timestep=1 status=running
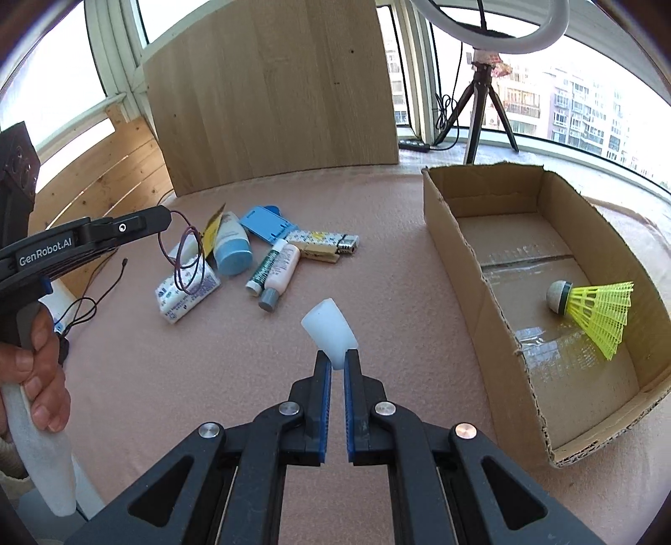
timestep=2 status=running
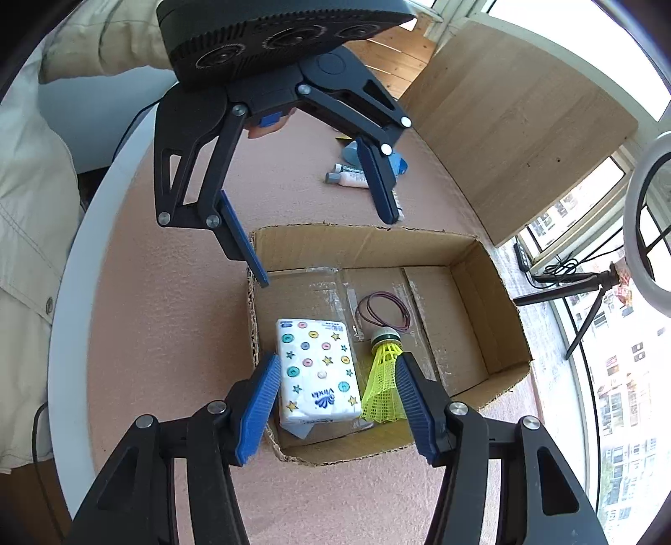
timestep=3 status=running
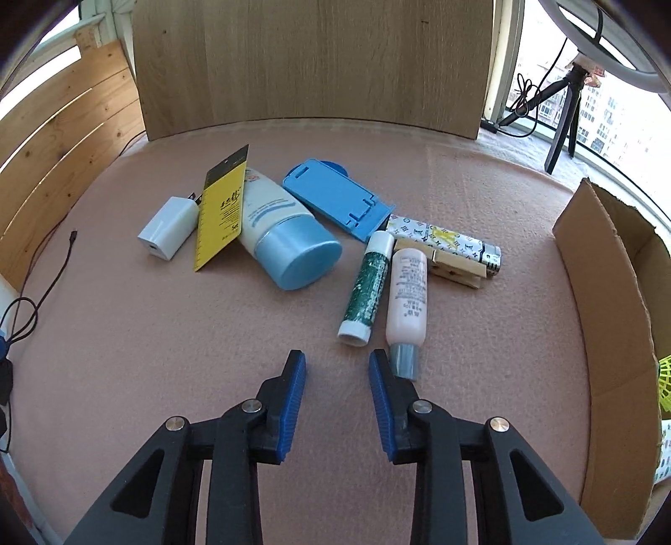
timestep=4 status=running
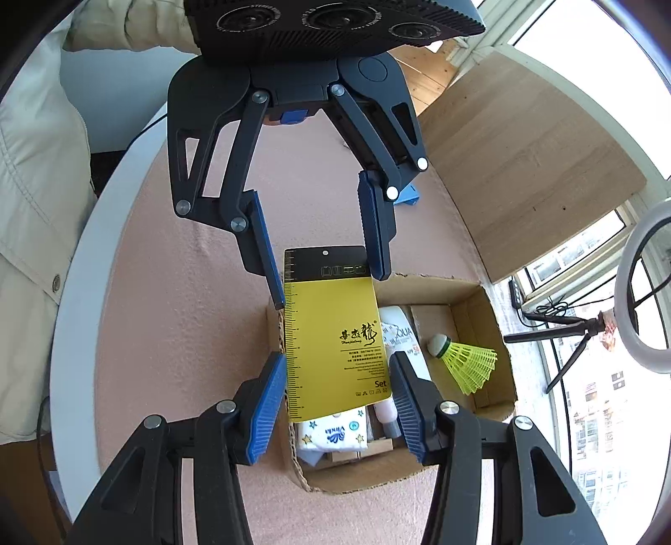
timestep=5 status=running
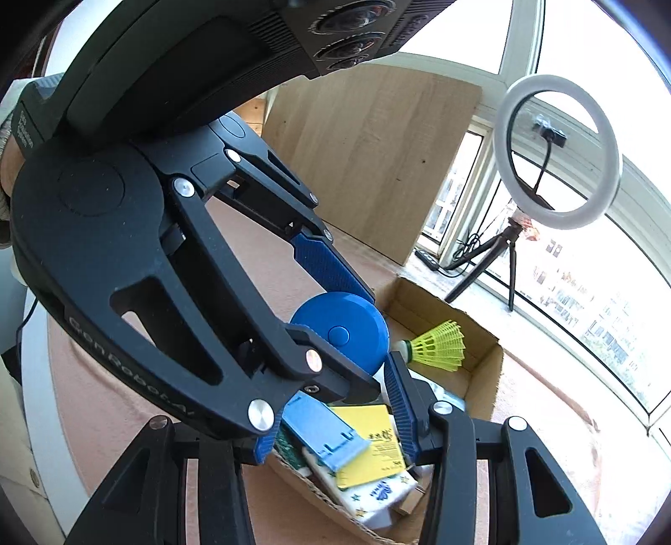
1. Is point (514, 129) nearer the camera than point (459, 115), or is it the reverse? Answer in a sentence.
In this photo, of point (514, 129) and point (459, 115), the one closer to the camera is point (514, 129).
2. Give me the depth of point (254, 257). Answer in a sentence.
The estimated depth of point (254, 257) from the camera is 13.9 inches.
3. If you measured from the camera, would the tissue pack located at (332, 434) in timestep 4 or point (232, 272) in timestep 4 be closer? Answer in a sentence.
Of the tissue pack located at (332, 434) in timestep 4 and point (232, 272) in timestep 4, nearest the camera position is the tissue pack located at (332, 434) in timestep 4.
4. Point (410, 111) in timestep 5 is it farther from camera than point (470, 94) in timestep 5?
Yes
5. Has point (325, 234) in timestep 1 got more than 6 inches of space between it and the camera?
Yes
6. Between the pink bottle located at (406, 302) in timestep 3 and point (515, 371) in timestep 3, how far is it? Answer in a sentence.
Measured point to point, point (515, 371) in timestep 3 and the pink bottle located at (406, 302) in timestep 3 are 3.1 inches apart.
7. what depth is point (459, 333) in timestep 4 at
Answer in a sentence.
Judging by eye, point (459, 333) in timestep 4 is 12.5 inches from the camera.
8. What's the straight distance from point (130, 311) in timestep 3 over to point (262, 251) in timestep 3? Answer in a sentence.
The vector from point (130, 311) in timestep 3 to point (262, 251) in timestep 3 has a length of 4.7 inches.
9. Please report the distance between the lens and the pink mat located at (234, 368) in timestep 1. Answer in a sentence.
Relative to the camera, the pink mat located at (234, 368) in timestep 1 sits at a depth of 7.8 inches.
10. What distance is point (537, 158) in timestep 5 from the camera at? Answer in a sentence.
From the lens, point (537, 158) in timestep 5 is about 12.4 inches away.
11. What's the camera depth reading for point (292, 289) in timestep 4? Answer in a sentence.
The camera's distance to point (292, 289) in timestep 4 comes out to 5.4 inches.
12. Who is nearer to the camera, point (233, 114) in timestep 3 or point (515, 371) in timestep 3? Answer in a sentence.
Between point (233, 114) in timestep 3 and point (515, 371) in timestep 3, the one more in the foreground is point (515, 371) in timestep 3.
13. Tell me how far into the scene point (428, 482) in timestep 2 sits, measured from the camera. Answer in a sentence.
In camera coordinates, point (428, 482) in timestep 2 has a depth of 7.2 inches.
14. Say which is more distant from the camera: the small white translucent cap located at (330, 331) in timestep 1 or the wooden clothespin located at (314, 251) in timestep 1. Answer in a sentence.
Out of the small white translucent cap located at (330, 331) in timestep 1 and the wooden clothespin located at (314, 251) in timestep 1, the one further from the camera is the wooden clothespin.
